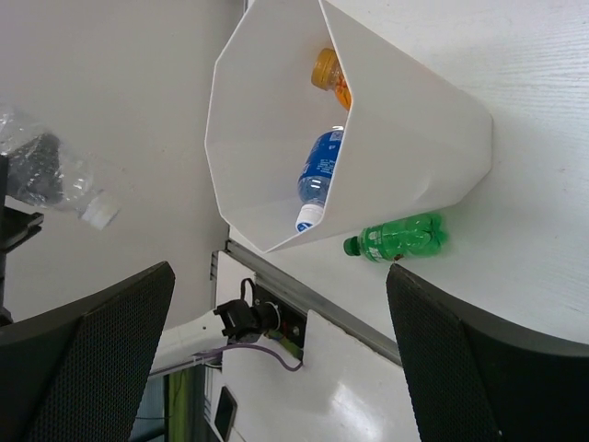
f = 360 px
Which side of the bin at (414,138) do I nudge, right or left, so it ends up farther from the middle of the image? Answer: left
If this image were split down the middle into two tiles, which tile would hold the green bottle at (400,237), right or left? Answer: right
